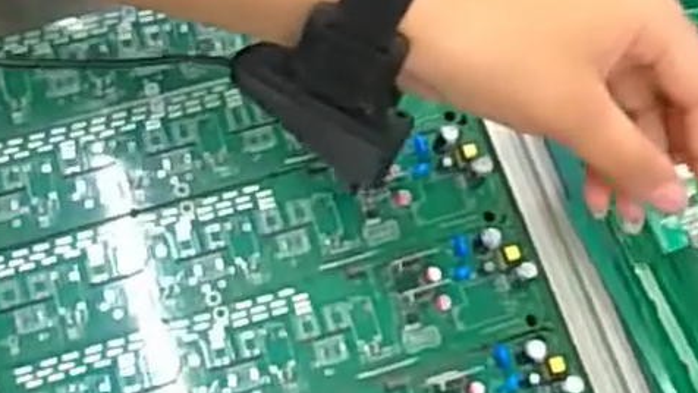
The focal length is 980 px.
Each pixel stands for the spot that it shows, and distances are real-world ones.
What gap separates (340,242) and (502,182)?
0.075 metres

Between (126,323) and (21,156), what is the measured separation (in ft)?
0.281

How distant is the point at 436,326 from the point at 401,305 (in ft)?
0.055

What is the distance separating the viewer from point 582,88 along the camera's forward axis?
0.320m

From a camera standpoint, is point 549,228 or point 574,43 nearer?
point 574,43

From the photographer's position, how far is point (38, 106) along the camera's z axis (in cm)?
41.6

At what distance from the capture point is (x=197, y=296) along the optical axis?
401 mm

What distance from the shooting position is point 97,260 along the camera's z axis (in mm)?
399

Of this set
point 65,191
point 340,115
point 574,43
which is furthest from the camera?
point 65,191

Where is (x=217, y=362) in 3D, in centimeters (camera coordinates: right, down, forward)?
(-5.3, 6.7, 39.3)

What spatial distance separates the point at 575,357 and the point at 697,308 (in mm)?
52

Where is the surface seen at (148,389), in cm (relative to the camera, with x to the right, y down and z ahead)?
(-8.0, 7.7, 38.7)

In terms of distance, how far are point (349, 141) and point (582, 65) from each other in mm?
93

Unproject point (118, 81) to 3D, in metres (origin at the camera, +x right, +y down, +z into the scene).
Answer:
(-0.101, -0.051, 0.423)

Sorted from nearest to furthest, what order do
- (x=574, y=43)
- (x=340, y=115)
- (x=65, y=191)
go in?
1. (x=574, y=43)
2. (x=340, y=115)
3. (x=65, y=191)

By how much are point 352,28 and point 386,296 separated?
0.134 metres

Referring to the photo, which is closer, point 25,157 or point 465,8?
point 465,8

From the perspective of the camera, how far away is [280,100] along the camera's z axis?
37.5 centimetres

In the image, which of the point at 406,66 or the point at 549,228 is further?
the point at 549,228

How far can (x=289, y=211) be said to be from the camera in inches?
16.40

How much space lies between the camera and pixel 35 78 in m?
0.419

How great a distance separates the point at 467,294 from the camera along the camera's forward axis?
1.367ft

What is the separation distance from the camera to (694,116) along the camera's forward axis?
33.6 centimetres
